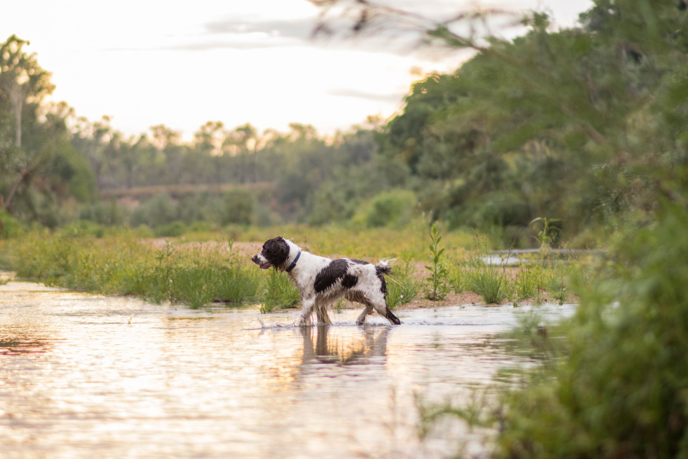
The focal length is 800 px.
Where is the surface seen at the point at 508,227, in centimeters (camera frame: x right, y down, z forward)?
(809, -8, 3944)

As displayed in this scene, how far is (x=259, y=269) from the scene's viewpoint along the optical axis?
18.3 meters

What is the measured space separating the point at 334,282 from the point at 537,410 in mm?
7920

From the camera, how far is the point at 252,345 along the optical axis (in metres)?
10.1

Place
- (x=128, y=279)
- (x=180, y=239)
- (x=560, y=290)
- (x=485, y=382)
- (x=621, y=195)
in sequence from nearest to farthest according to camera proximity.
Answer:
(x=621, y=195), (x=485, y=382), (x=560, y=290), (x=128, y=279), (x=180, y=239)

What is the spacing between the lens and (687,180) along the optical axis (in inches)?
169

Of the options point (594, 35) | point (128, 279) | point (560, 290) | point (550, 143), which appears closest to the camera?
point (594, 35)

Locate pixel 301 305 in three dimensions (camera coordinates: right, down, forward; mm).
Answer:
(-838, 1497, 15695)

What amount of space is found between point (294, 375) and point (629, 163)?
4390 mm

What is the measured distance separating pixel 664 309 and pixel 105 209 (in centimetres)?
7508

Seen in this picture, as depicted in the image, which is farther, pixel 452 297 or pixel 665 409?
pixel 452 297

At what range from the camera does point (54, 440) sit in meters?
5.47

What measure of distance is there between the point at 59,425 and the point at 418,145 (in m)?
48.7

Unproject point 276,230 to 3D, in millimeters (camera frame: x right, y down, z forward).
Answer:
(-4146, 33, 48812)

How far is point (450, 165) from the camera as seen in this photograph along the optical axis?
152ft

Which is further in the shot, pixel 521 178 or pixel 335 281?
pixel 521 178

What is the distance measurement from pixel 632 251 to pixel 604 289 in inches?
15.6

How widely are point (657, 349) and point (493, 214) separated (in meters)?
37.0

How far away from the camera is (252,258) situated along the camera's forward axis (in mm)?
12734

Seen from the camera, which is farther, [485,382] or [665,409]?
[485,382]

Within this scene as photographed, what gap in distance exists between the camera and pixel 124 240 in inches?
1093

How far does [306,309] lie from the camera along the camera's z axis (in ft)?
40.3

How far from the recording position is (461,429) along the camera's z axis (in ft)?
18.6
